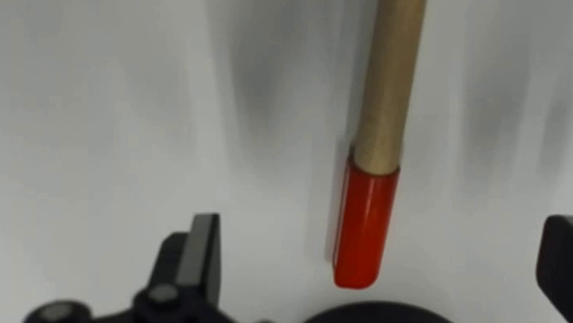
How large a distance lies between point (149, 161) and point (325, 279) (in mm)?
80

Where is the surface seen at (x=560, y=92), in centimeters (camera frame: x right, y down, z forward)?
(8.2, -2.1, 18.0)

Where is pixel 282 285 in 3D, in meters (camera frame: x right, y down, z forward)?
(-0.002, 0.048, 0.227)

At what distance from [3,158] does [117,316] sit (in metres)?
0.12

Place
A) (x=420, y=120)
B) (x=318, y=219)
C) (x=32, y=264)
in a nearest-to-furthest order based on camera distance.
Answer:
(x=420, y=120) → (x=318, y=219) → (x=32, y=264)

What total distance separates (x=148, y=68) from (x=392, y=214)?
0.314ft

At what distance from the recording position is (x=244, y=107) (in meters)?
0.19

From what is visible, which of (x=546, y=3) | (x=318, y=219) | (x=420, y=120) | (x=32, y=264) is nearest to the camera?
(x=546, y=3)

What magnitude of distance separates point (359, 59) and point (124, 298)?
0.14 metres

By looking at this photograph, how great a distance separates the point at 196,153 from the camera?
20.0 centimetres

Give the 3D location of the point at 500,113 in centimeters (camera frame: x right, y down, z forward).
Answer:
(6.6, -1.5, 18.5)

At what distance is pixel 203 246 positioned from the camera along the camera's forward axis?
135mm

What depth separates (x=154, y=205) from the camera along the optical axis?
21.2 centimetres

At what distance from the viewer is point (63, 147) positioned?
20.2 centimetres

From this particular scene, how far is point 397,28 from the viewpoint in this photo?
6.36 inches

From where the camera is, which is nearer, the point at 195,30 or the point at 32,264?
the point at 195,30

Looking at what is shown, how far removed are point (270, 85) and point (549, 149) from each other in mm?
91

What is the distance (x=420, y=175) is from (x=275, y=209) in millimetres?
51

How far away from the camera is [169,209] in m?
0.21

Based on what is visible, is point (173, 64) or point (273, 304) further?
point (273, 304)

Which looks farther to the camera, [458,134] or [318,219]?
[318,219]

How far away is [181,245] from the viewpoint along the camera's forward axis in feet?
0.48

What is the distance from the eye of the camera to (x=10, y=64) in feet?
0.62
